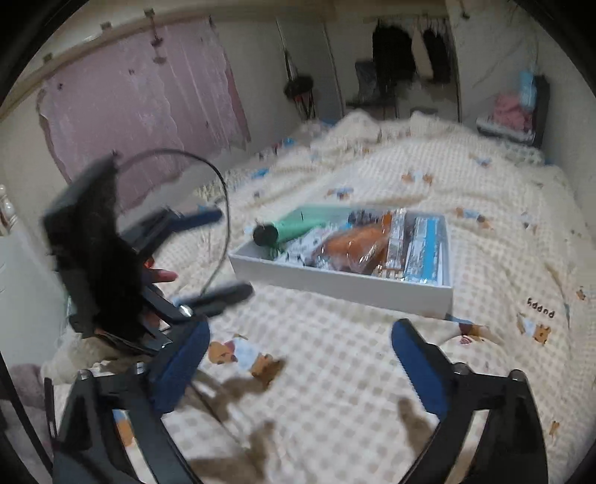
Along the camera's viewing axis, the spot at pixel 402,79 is 167.3 centimetres out.
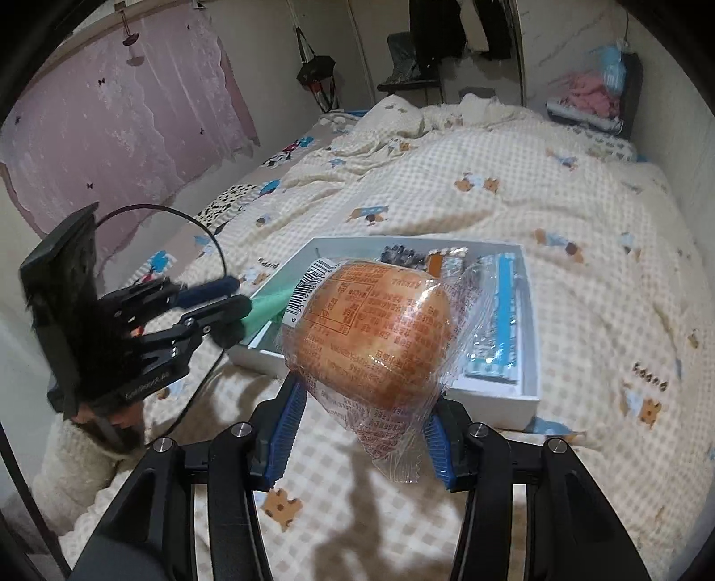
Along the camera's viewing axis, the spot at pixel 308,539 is 12.9 centimetres out.
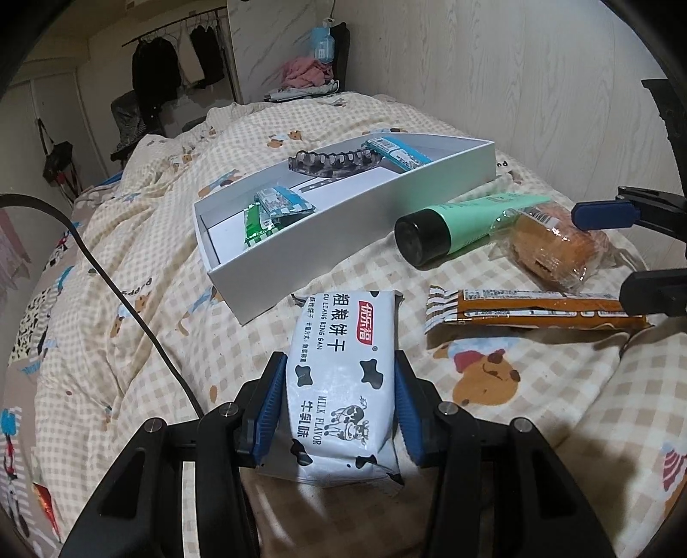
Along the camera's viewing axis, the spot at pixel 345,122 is 45.3 centimetres out.
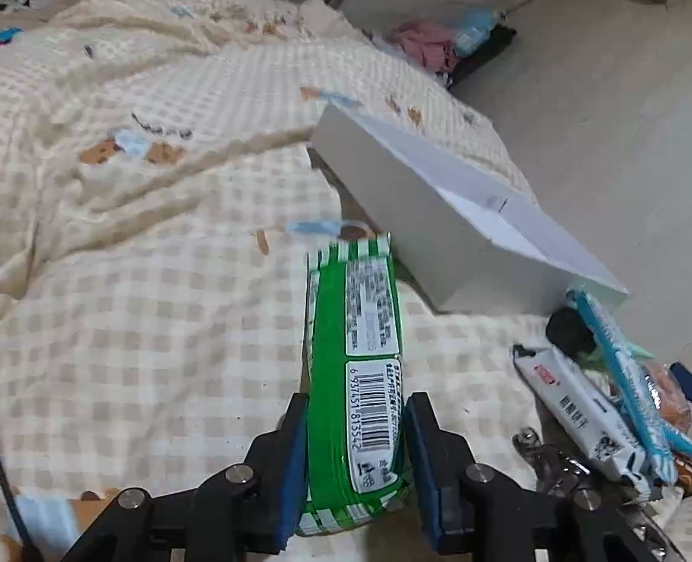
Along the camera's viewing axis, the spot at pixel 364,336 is 11.9 centimetres out.
